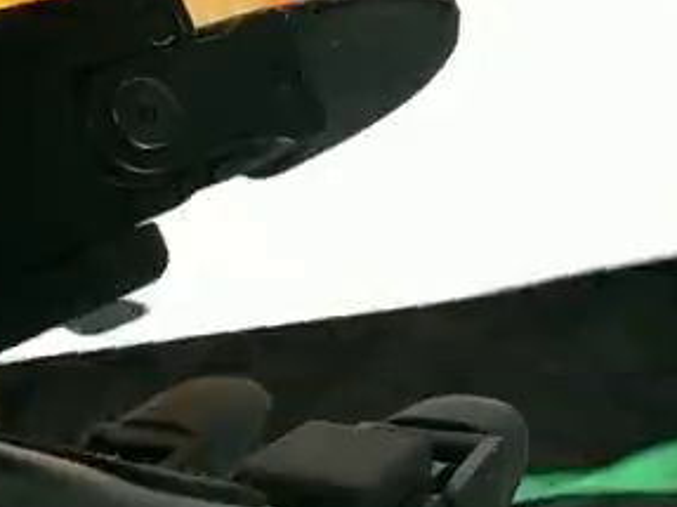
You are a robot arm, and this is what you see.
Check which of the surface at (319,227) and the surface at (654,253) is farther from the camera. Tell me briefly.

the surface at (654,253)

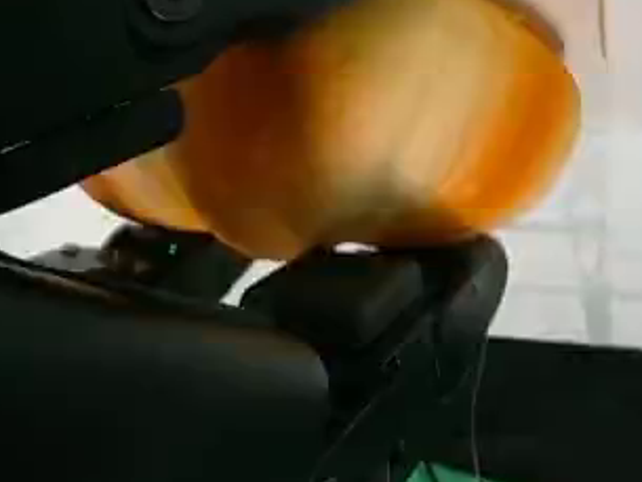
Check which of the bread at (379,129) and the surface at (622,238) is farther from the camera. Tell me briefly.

the surface at (622,238)

